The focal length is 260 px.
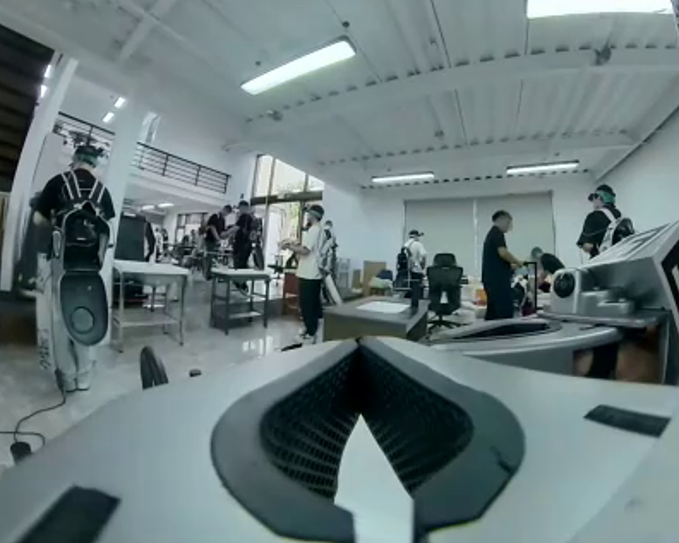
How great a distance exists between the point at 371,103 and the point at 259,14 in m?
1.362

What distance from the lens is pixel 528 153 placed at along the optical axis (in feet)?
9.436

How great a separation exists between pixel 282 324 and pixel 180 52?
349.1 cm

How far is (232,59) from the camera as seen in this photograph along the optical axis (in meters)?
1.860

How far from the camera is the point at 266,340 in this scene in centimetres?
304.0

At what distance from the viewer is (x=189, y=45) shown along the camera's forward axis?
1.482 metres

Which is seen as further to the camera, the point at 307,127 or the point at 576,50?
the point at 307,127

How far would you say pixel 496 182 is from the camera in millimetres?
4193

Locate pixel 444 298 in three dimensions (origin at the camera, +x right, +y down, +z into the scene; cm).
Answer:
(145.3, 42.4, 349.4)

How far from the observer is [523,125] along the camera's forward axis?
2507 mm

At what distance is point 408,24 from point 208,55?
186.7 cm

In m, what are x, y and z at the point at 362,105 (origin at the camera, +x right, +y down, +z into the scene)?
(0.219, -1.696, 2.276)

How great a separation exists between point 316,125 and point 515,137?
2906mm

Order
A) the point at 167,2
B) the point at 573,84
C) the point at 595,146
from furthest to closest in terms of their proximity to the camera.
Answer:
the point at 595,146 > the point at 573,84 > the point at 167,2

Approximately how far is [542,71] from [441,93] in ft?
3.503

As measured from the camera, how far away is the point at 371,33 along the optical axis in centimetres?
147.2

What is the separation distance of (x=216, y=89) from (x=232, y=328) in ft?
9.592

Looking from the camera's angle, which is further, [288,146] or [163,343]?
[288,146]

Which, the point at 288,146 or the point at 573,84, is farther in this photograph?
the point at 288,146

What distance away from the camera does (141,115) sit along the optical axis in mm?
1993

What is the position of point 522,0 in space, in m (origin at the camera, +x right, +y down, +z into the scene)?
(1.242, -1.765, 0.868)

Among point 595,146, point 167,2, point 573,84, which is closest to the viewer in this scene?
point 167,2

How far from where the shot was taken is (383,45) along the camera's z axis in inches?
62.73
